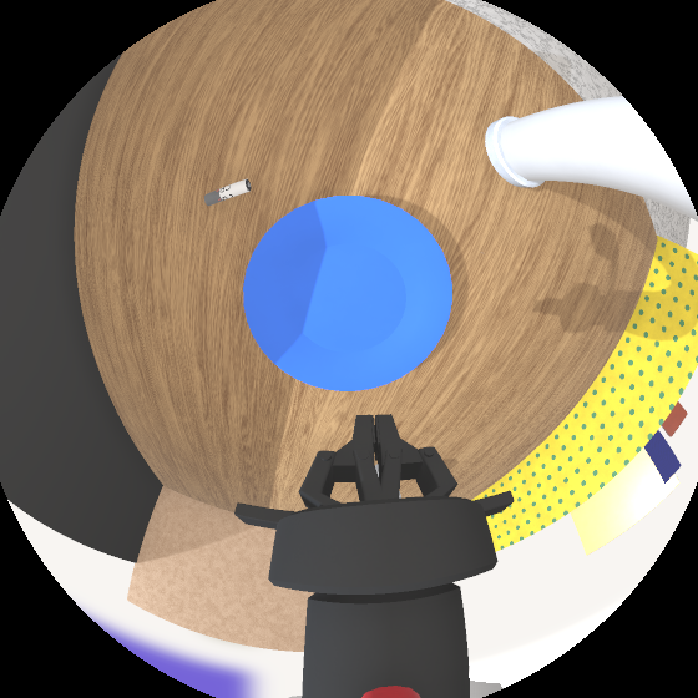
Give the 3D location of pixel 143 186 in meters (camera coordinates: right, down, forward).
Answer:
(-0.256, -0.203, 0.155)

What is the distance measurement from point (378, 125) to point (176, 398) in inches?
19.73

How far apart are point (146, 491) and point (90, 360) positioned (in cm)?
57.0

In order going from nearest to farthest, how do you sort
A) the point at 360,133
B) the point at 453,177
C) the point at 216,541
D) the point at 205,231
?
the point at 360,133 < the point at 453,177 < the point at 205,231 < the point at 216,541

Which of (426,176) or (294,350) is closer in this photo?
(426,176)

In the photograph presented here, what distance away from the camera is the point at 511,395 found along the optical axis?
35.3 cm

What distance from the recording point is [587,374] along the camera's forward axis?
34.4 centimetres

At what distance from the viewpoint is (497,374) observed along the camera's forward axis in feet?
1.058

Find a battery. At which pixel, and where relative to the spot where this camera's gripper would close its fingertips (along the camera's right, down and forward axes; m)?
(227,192), offset (-0.134, -0.195, 0.057)

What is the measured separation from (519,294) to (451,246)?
127 millimetres

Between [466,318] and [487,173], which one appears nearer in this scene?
[487,173]

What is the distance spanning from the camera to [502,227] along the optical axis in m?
0.205

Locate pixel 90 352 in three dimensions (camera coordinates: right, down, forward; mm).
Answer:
(-558, 7, 274)

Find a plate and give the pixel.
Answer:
[348,293]

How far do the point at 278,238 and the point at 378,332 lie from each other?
153mm

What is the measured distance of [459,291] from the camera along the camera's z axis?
25.0 centimetres

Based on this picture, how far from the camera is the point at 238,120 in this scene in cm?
13.7

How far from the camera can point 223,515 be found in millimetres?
661

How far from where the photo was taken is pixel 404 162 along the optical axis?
17.5cm
